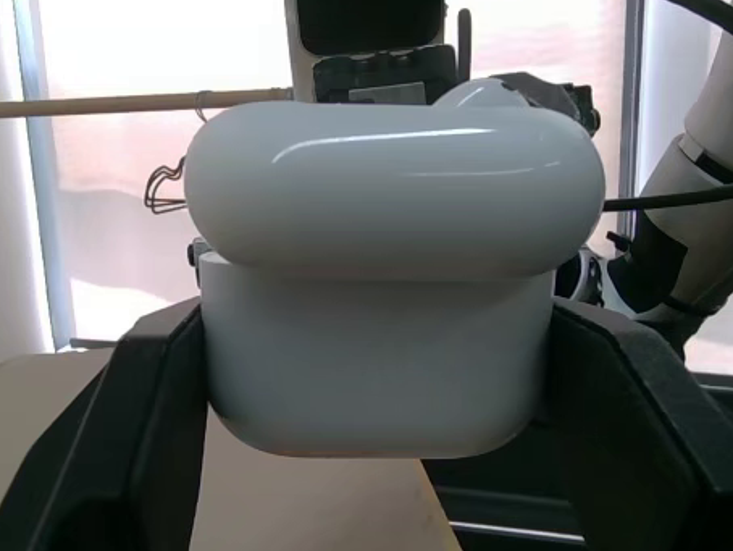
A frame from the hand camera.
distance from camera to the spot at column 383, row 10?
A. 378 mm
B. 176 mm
B.
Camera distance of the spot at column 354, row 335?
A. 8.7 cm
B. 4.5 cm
A.
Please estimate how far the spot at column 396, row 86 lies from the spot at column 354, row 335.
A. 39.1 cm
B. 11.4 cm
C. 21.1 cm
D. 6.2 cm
B.
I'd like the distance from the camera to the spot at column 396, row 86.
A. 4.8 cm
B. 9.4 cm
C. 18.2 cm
C.
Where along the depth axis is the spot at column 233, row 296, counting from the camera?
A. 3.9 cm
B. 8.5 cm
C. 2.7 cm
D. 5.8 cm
B.
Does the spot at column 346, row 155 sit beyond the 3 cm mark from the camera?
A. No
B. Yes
B.
